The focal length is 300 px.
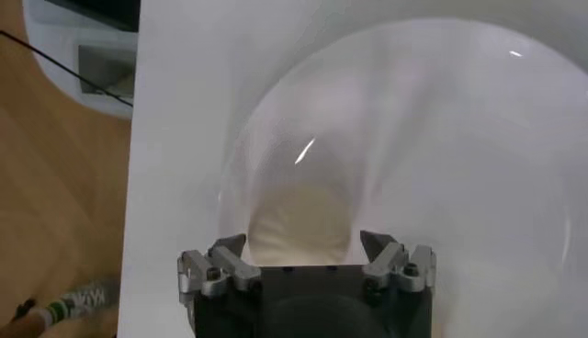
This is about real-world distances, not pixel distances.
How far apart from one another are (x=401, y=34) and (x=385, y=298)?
184 mm

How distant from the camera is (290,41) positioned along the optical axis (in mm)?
254

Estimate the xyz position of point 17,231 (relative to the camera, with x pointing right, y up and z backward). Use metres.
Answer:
(-1.042, -0.214, -1.123)

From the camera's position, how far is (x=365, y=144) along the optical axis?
0.251m

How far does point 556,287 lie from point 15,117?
1.515 metres

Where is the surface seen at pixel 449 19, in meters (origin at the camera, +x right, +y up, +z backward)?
(0.110, 0.111, -0.215)

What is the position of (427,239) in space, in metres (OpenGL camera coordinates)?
(0.111, -0.054, -0.253)

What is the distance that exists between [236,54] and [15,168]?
1.294m

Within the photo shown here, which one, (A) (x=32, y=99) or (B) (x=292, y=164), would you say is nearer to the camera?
(B) (x=292, y=164)

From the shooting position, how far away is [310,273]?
164mm

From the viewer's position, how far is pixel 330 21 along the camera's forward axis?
0.251 meters

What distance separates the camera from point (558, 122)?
0.735 feet

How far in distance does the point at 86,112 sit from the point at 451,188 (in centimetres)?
120.4

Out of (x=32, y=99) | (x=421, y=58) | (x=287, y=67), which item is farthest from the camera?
(x=32, y=99)

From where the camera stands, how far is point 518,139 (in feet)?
0.775

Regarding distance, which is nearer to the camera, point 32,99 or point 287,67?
point 287,67

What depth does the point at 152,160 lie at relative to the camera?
0.271m

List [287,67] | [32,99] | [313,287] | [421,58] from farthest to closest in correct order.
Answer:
[32,99], [287,67], [421,58], [313,287]

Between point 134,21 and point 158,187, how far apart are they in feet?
2.186

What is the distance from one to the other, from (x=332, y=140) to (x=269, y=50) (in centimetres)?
9.3

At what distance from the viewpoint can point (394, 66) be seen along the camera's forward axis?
233mm

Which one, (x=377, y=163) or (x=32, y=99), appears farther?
(x=32, y=99)

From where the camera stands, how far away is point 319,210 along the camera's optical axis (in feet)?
0.833
